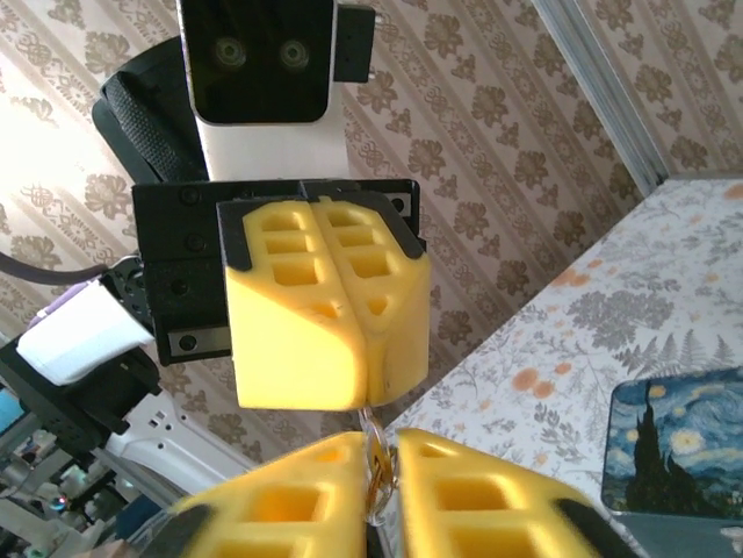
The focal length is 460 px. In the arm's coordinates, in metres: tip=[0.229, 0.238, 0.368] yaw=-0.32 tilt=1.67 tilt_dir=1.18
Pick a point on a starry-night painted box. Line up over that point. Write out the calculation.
Starry-night painted box: at (671, 485)
Going straight down, the gripper lands at: (378, 450)
Offset right in the image ~ 0.063 m
Offset up in the image ~ 0.182 m (as if seen from straight overhead; perspective puts the point's pixel below the landing spot)
Image right, in the arm's axes = (cos(yaw), sin(yaw)) = (cos(-0.32), sin(-0.32)) = (0.949, -0.315)
Image up, in the arm's axes = (-sin(yaw), cos(yaw)) = (0.315, 0.949)
Move = offset right * image right + offset up * image up = 0.063 * (0.949, -0.315) + 0.182 * (0.315, 0.949) = (0.117, 0.153) m
Target = tip + move = (0.229, 0.238) + (0.117, 0.153) = (0.346, 0.391) m
Distance to move = sqrt(0.117**2 + 0.153**2) = 0.193 m
Lined up already (within 0.02 m)? 0.193 >= 0.02, so no
